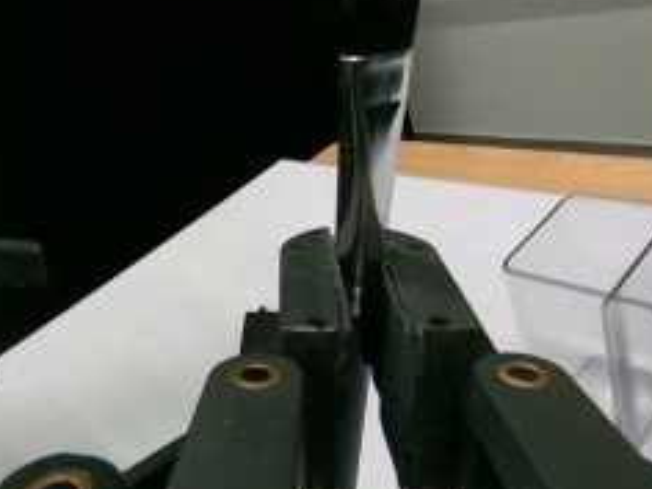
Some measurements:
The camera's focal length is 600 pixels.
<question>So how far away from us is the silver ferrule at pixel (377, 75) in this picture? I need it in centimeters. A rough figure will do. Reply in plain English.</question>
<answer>Roughly 8cm.</answer>
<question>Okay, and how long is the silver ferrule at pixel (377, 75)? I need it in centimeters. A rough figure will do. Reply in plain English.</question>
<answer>It's about 4cm long.</answer>
